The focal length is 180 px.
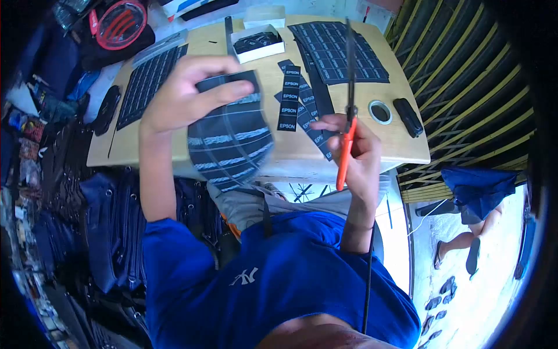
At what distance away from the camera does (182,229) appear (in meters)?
0.301

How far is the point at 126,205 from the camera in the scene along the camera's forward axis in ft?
1.579

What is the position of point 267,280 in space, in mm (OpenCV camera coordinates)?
(-2, 146, 219)

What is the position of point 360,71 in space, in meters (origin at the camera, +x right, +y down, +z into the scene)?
(0.249, -0.285, 0.377)

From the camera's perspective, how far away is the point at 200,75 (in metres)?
0.142

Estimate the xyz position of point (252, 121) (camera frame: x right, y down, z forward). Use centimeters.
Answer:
(-1.6, -5.3, 16.6)

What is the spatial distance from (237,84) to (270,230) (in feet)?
1.373

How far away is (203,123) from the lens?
0.178 m

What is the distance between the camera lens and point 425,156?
1.054 feet

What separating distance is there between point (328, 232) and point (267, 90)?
413mm

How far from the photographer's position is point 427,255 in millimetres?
853

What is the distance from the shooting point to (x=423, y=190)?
2.361ft

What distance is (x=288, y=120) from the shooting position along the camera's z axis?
1.227 ft

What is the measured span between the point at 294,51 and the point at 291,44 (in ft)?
0.118

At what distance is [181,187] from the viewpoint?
31.63 inches
